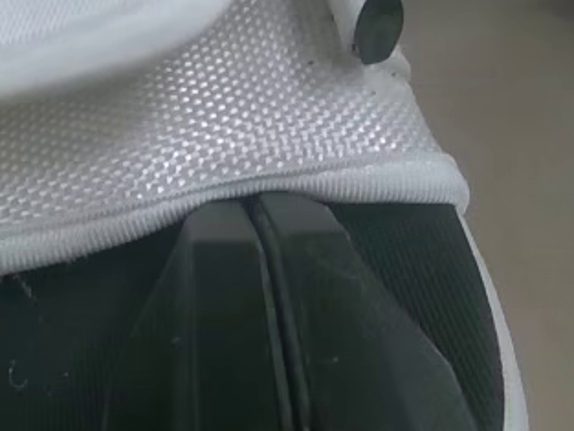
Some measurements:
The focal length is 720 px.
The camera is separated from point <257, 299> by 6.5cm.
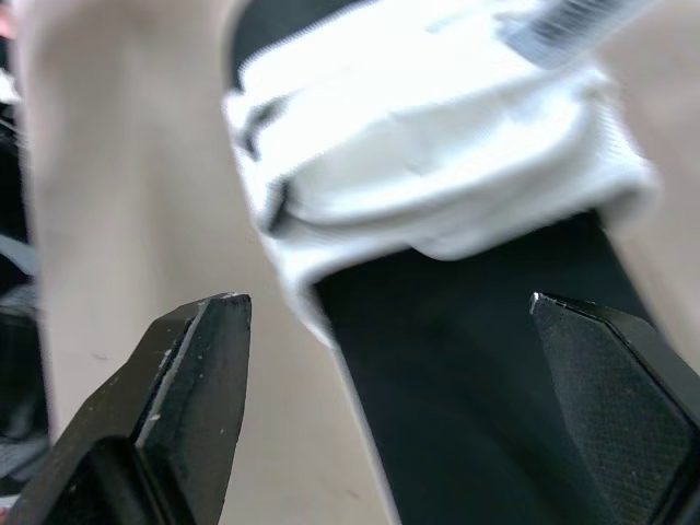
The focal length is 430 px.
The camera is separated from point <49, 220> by 19.8cm.
